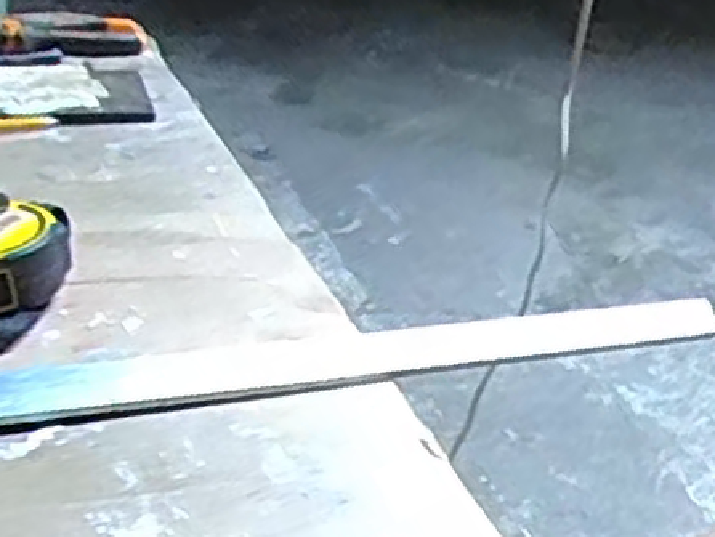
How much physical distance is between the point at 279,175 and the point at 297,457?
2.387m

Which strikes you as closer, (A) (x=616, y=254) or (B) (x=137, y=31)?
(B) (x=137, y=31)

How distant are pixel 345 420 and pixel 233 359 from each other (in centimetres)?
6.6

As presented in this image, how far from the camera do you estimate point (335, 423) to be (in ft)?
1.581

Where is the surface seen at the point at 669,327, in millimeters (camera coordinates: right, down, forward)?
(173, 33, 598)

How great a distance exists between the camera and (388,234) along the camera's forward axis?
100.40 inches

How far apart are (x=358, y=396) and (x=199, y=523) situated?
4.52 inches

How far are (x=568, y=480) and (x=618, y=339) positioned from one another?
1.233 meters

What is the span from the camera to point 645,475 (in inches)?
71.04

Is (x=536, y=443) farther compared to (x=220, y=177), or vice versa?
(x=536, y=443)

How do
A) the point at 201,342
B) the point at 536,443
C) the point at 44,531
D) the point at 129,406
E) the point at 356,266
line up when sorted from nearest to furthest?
1. the point at 44,531
2. the point at 129,406
3. the point at 201,342
4. the point at 536,443
5. the point at 356,266

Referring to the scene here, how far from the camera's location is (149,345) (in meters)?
0.521

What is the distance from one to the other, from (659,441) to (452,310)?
1.844 ft

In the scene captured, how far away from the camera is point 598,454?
1824 millimetres

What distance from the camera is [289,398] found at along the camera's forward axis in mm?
490

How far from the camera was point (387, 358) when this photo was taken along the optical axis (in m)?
0.526

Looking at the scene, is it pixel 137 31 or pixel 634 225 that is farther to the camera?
pixel 634 225

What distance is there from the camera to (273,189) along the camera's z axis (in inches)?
105.94

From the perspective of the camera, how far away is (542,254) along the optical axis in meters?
2.534

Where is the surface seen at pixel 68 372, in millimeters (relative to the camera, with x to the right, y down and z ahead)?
(-129, 47, 482)

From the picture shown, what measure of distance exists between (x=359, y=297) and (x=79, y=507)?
1.862 metres

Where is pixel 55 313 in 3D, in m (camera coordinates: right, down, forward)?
(-0.150, 0.022, 0.535)

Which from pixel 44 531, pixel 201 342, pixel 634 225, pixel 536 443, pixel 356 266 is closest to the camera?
pixel 44 531
